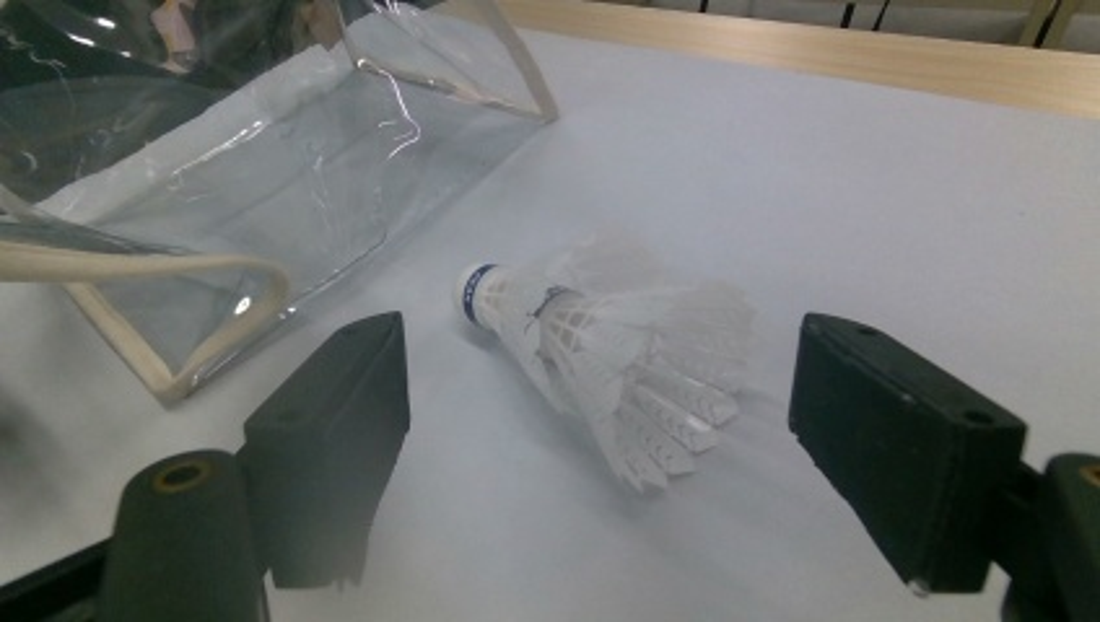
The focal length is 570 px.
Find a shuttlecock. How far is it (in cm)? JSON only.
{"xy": [597, 353], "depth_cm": 16.2}
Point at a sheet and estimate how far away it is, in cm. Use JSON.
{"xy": [782, 195], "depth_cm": 25.0}
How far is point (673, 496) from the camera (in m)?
0.171
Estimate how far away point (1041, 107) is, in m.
0.286
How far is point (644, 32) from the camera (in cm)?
42.7
